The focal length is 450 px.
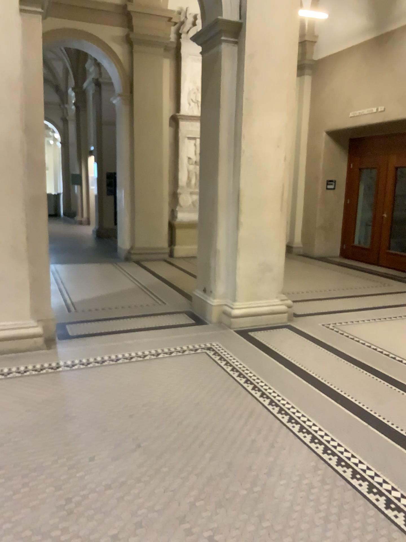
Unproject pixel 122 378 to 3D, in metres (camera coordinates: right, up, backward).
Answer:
(-0.63, -0.90, -3.60)

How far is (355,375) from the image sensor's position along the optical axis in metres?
3.74

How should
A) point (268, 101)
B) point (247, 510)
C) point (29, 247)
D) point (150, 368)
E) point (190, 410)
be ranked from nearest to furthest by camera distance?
point (247, 510) < point (190, 410) < point (150, 368) < point (29, 247) < point (268, 101)

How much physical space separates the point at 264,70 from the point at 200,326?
2.79 meters

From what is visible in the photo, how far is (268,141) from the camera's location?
486 cm

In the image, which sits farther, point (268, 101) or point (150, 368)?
point (268, 101)

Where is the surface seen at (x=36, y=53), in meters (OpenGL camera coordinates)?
(-1.45, 1.85, -3.97)

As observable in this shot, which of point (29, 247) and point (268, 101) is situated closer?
point (29, 247)

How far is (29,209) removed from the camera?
13.3 feet

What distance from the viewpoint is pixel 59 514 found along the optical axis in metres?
2.12

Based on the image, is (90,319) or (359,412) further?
(90,319)

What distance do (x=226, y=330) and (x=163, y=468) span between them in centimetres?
242

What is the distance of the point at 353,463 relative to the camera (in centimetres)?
255

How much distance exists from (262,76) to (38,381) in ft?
12.0

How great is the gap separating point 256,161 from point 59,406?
315cm

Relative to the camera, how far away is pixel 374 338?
15.0 ft

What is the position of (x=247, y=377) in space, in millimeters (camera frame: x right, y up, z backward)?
(365, -902, -3674)

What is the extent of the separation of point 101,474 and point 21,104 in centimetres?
307

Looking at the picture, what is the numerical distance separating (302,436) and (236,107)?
327cm

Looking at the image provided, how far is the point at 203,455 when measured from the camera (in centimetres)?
259

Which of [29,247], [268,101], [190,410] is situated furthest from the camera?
[268,101]

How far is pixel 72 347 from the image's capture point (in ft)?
13.9

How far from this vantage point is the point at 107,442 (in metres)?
2.71
